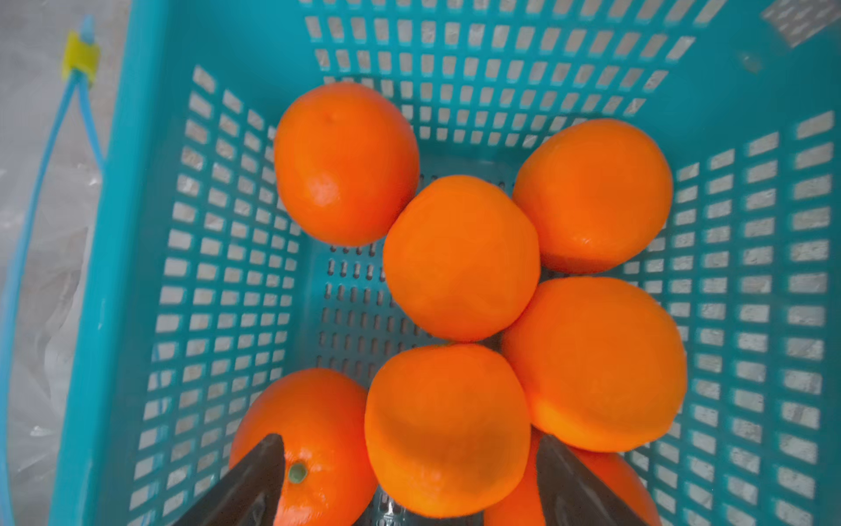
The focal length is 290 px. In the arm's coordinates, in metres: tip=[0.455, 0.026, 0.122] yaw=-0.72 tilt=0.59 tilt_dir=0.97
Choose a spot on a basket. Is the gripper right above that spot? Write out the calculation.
Basket: at (223, 302)
Where the gripper would land: (417, 414)
Gap right in the image ~ -0.106 m
Gap up in the image ~ 0.042 m
Image right, in the arm's axes = (cos(yaw), sin(yaw)) = (cos(-0.72), sin(-0.72)) = (0.752, -0.659)
Image up, in the arm's axes = (-sin(yaw), cos(yaw)) = (0.659, 0.752)
Move = gap right * image right + gap up * image up = -0.106 * (0.752, -0.659) + 0.042 * (0.659, 0.752) = (-0.052, 0.101) m
New position = tip + move = (0.455, 0.026) + (-0.052, 0.101) = (0.403, 0.127) m
Length of the move = sqrt((-0.052)**2 + 0.101**2) = 0.114 m
Lined up (within 0.02 m)? 0.114 >= 0.02, so no
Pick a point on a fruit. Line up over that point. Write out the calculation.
Fruit: at (460, 253)
Where the gripper would land: (417, 414)
Gap right in the image ~ 0.019 m
Gap up in the image ~ 0.063 m
Image right, in the arm's axes = (cos(yaw), sin(yaw)) = (cos(-0.72), sin(-0.72)) = (0.752, -0.659)
Image up, in the arm's axes = (-sin(yaw), cos(yaw)) = (0.659, 0.752)
Move = gap right * image right + gap up * image up = 0.019 * (0.752, -0.659) + 0.063 * (0.659, 0.752) = (0.056, 0.035) m
New position = tip + move = (0.455, 0.026) + (0.056, 0.035) = (0.511, 0.061) m
Length of the move = sqrt(0.056**2 + 0.035**2) = 0.066 m
Lined up to begin with (within 0.02 m)? 0.066 >= 0.02, so no
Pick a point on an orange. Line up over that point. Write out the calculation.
Orange: at (594, 181)
Where the gripper would land: (417, 414)
Gap right in the image ~ 0.081 m
Gap up in the image ~ 0.095 m
Image right, in the arm's axes = (cos(yaw), sin(yaw)) = (cos(-0.72), sin(-0.72)) = (0.752, -0.659)
Image up, in the arm's axes = (-sin(yaw), cos(yaw)) = (0.659, 0.752)
Move = gap right * image right + gap up * image up = 0.081 * (0.752, -0.659) + 0.095 * (0.659, 0.752) = (0.124, 0.018) m
New position = tip + move = (0.455, 0.026) + (0.124, 0.018) = (0.579, 0.044) m
Length of the move = sqrt(0.124**2 + 0.018**2) = 0.125 m
Lined up to begin with (within 0.02 m)? 0.125 >= 0.02, so no
